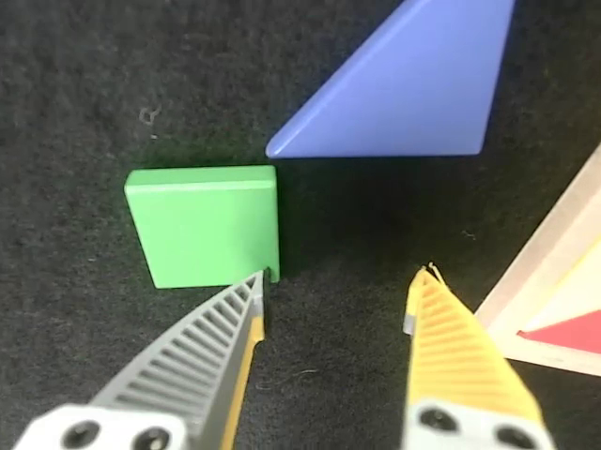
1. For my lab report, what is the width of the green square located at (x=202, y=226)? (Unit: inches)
1.4 inches
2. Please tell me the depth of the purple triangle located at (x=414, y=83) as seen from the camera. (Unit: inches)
3.4 inches
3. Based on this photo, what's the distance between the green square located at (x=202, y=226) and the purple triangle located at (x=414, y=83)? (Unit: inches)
2.3 inches
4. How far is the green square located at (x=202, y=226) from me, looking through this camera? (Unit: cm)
10.8 centimeters
